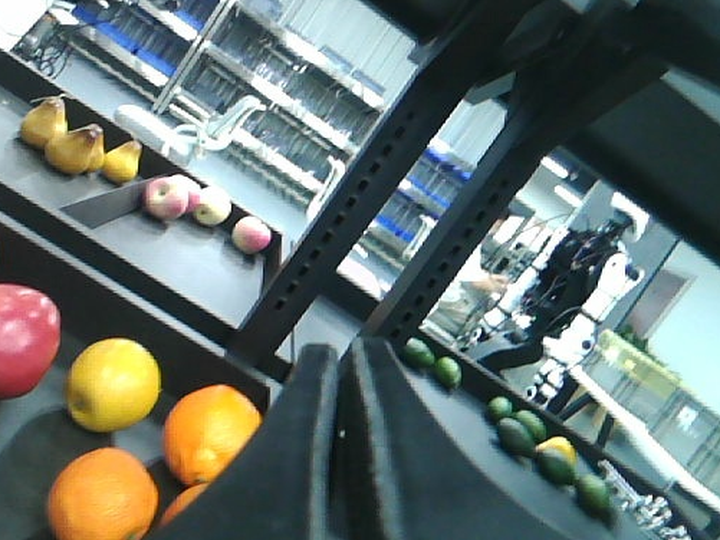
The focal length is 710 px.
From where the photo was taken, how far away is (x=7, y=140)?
4.036 feet

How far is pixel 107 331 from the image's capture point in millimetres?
802

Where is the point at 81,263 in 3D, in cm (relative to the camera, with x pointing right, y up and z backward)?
(-31.5, 0.7, -80.0)

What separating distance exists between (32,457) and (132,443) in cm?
11.9

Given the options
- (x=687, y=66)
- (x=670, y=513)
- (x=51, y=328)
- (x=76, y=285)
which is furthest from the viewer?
(x=670, y=513)

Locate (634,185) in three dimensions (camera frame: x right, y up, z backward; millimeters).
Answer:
(472, 146, -1237)

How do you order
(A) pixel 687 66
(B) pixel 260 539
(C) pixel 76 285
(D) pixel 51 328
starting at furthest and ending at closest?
(C) pixel 76 285 → (D) pixel 51 328 → (A) pixel 687 66 → (B) pixel 260 539

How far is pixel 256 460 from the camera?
8.2cm

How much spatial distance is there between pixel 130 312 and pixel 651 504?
149.6 cm

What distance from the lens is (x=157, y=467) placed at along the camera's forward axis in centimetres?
68.8

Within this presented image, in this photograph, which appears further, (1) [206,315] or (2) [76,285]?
(1) [206,315]

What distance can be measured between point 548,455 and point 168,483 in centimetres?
110.0

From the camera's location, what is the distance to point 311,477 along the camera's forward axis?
78 millimetres

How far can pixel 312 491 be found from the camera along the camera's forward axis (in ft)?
0.25

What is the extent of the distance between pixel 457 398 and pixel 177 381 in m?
0.97

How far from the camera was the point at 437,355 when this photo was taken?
1732mm

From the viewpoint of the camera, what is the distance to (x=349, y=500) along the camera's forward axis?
0.377 feet

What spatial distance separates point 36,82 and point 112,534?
1.27 m

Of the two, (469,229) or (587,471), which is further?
(587,471)

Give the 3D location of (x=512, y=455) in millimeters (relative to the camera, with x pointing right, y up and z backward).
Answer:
(318, -389, -1547)

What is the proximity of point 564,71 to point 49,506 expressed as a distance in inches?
24.68

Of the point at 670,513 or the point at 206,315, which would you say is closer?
the point at 206,315

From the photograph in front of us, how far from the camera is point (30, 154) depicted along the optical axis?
124.1cm
